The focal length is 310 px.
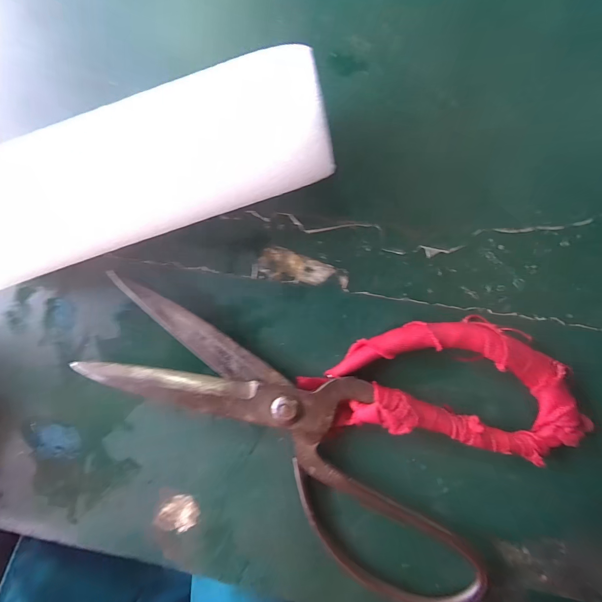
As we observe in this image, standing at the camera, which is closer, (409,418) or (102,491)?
(409,418)

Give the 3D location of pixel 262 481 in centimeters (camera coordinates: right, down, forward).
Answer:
(-1.8, 8.4, 14.3)

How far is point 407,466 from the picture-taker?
0.140 m

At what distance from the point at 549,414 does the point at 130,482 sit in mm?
188

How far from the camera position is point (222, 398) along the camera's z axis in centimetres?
13.1

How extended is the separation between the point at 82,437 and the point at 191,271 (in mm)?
97

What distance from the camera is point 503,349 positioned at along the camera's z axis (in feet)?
0.404

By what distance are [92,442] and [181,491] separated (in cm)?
4.9

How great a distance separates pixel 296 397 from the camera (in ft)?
0.430

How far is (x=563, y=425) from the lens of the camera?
0.125m

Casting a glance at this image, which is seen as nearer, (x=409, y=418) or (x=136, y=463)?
(x=409, y=418)

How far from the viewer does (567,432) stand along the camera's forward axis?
0.407ft

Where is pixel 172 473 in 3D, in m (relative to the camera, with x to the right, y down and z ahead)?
(-0.061, 0.082, 0.146)

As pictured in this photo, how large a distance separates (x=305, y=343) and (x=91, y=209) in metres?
0.101

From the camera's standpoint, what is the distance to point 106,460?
147 mm

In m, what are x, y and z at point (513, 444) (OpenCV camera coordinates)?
(0.088, 0.059, 0.128)

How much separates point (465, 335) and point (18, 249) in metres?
0.181

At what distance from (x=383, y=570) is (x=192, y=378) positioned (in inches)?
4.91

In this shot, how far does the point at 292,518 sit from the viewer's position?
0.457 feet

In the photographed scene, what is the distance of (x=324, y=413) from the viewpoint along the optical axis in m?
0.131
